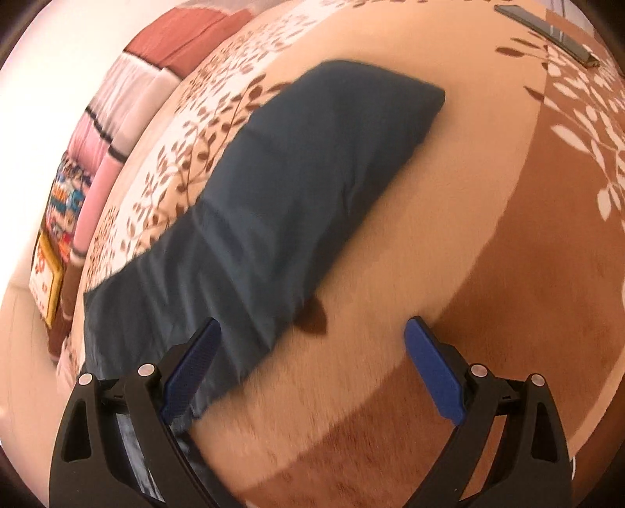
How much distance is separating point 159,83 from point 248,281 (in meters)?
0.855

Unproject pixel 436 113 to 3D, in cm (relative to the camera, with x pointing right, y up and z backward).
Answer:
(8.0, 9.1, -11.8)

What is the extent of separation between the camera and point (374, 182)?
12.7cm

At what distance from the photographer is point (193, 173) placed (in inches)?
10.14

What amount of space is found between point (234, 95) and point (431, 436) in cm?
41.3

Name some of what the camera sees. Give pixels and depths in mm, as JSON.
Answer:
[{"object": "bed", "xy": [488, 254], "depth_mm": 100}]

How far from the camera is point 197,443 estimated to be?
0.154m

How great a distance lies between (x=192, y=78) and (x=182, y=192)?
536 mm

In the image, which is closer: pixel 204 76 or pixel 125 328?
pixel 125 328

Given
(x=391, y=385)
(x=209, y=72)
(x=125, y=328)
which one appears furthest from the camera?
(x=209, y=72)

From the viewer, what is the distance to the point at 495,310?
3.58 inches

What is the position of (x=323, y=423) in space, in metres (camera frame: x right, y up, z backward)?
(0.008, -0.098, -0.117)

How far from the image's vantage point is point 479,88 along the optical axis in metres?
0.116

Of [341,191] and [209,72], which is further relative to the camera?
[209,72]

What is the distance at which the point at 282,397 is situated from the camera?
133 millimetres

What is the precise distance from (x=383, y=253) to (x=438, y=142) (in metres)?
0.082

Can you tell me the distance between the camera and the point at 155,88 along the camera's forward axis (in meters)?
0.540

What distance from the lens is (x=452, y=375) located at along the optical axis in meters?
0.063
